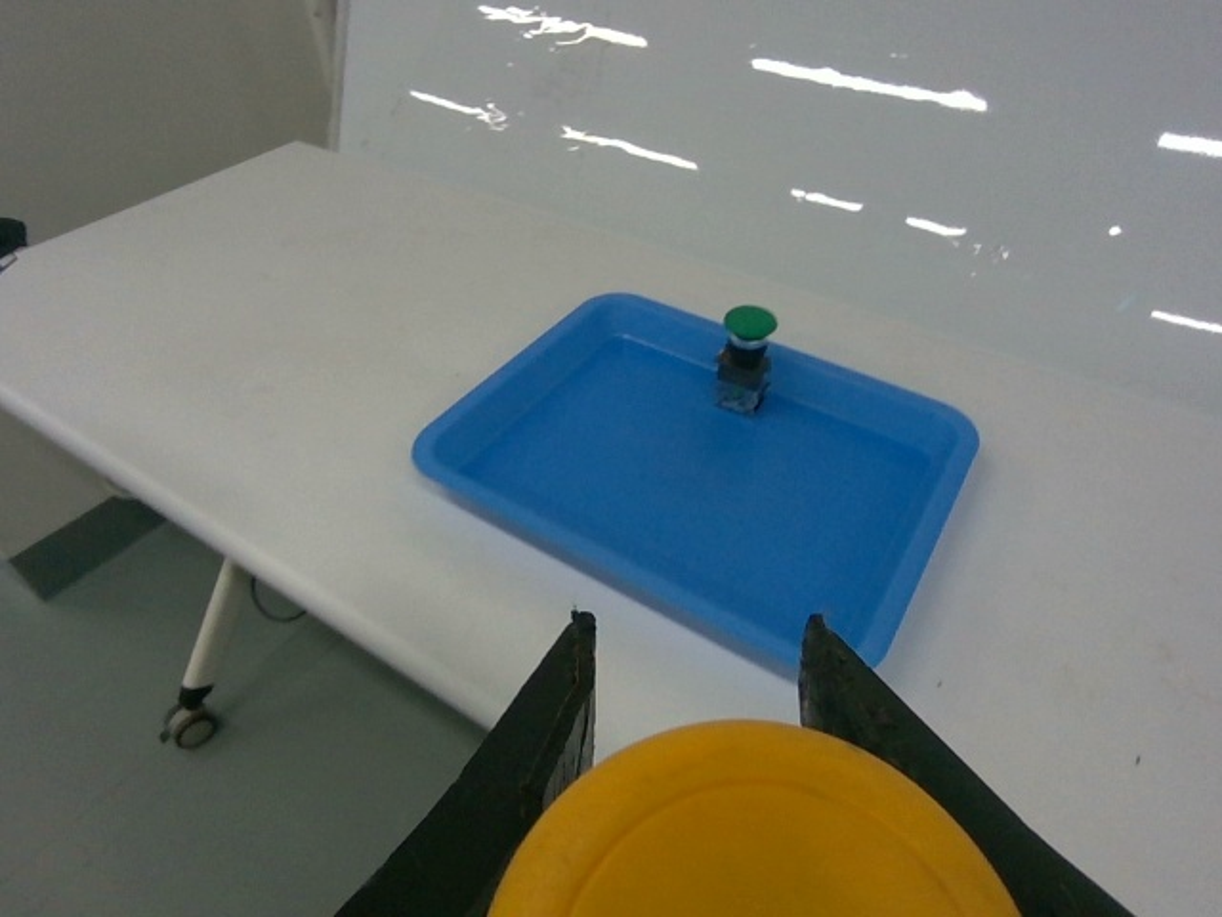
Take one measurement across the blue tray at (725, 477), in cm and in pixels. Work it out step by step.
Actual size: about 32.2 cm
Edge pixels: (494, 373), (923, 566)
Apparent size = sqrt((923 - 494)^2 + (566 - 373)^2) = 470 px
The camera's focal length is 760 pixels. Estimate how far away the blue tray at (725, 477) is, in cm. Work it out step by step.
Depth = focal length * actual size / apparent size = 760 * 32.2 / 470 = 52.1 cm
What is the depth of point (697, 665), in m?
0.420
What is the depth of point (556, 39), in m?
0.778
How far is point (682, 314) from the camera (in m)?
0.624
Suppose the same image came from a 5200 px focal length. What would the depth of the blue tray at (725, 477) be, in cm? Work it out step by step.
Depth = focal length * actual size / apparent size = 5200 * 32.2 / 470 = 356.3 cm
